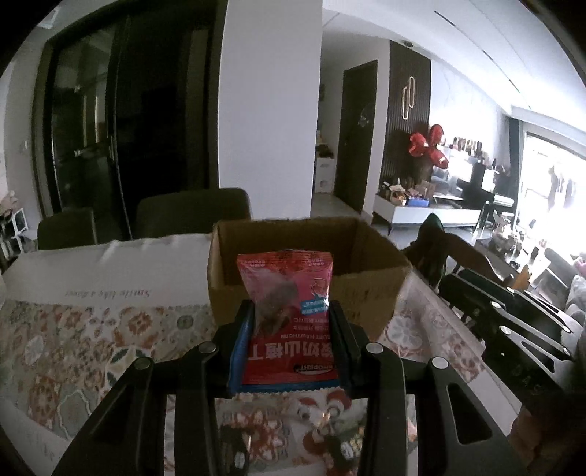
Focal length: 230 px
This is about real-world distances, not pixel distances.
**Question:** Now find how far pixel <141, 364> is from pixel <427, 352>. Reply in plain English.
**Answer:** distance from pixel <427, 352> to pixel <141, 364> is roughly 38.1 centimeters

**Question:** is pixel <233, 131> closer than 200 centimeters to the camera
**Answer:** Yes.

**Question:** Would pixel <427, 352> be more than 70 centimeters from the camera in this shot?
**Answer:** No.

